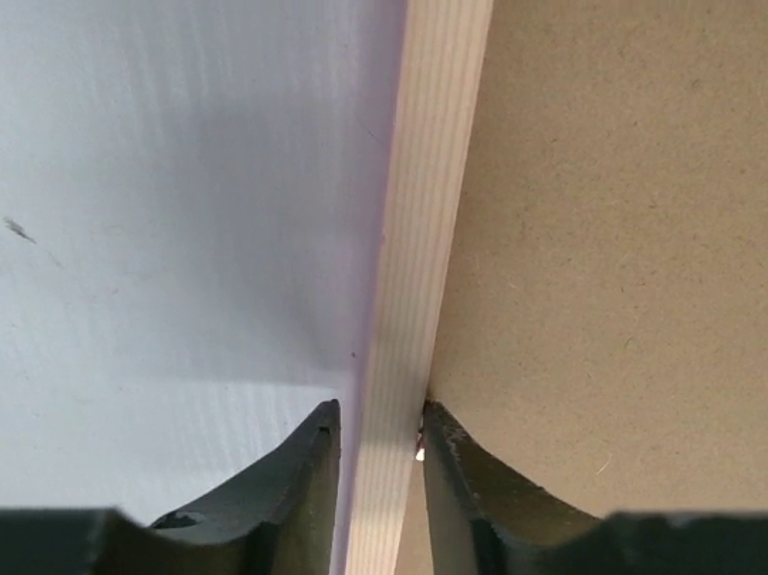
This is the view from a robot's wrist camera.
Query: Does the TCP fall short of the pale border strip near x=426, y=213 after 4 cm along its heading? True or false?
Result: False.
